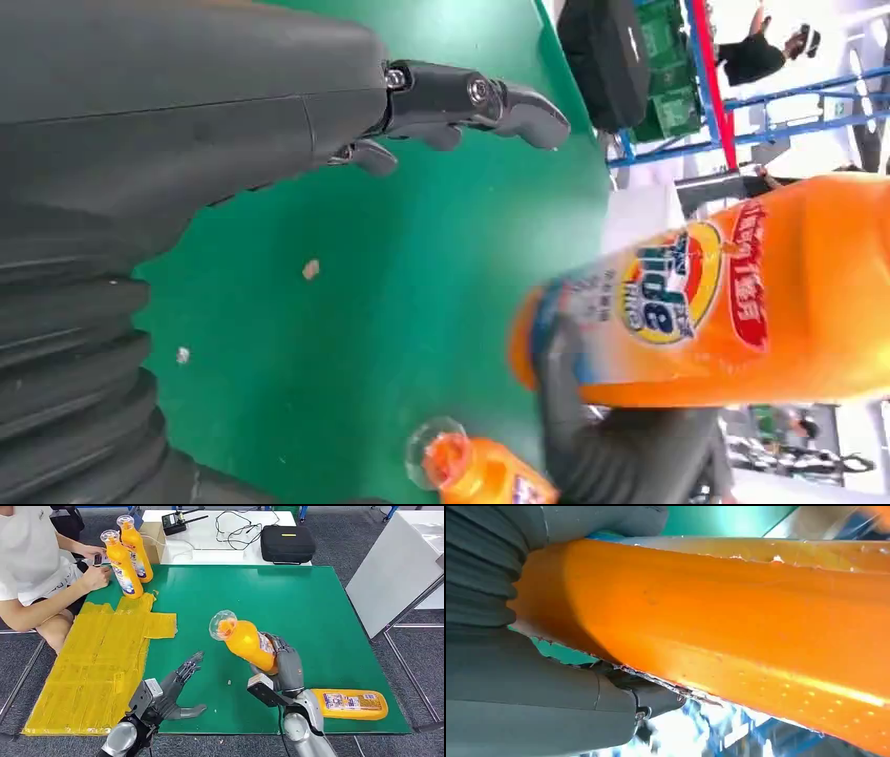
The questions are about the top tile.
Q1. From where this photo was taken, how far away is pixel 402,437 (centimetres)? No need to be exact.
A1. 38

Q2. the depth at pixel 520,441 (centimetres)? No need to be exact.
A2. 54

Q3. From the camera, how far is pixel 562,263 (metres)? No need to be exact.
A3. 0.71

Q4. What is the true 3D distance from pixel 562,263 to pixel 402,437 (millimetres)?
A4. 415

